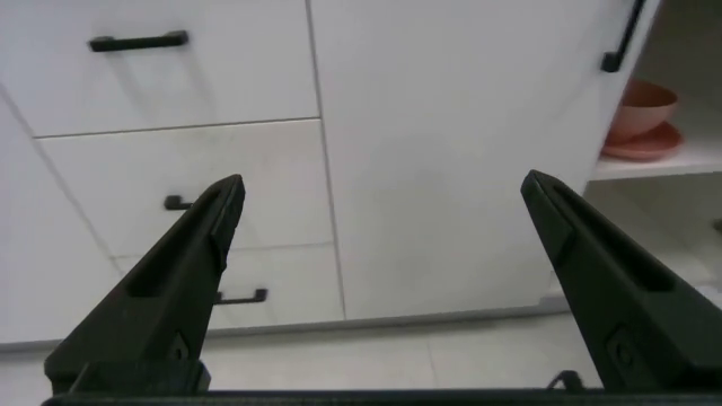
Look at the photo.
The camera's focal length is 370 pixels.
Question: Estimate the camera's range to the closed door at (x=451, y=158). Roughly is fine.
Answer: 0.52 m

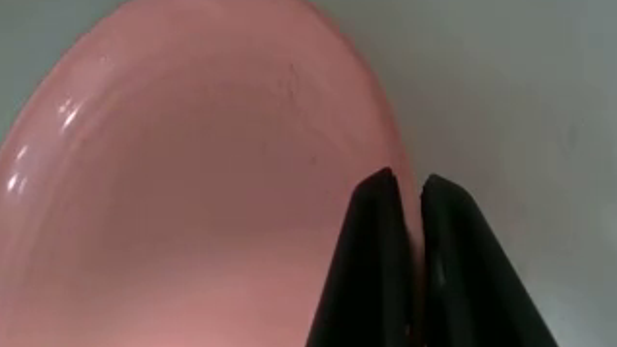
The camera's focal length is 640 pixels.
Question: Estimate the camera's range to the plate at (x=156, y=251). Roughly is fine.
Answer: 0.18 m

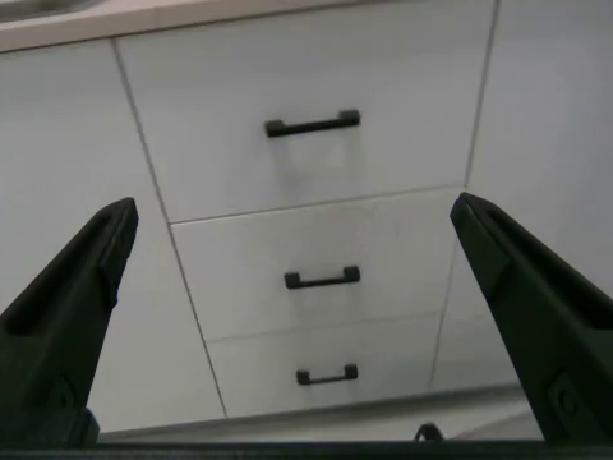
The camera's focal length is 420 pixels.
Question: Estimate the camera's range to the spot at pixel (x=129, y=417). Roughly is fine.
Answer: 0.71 m

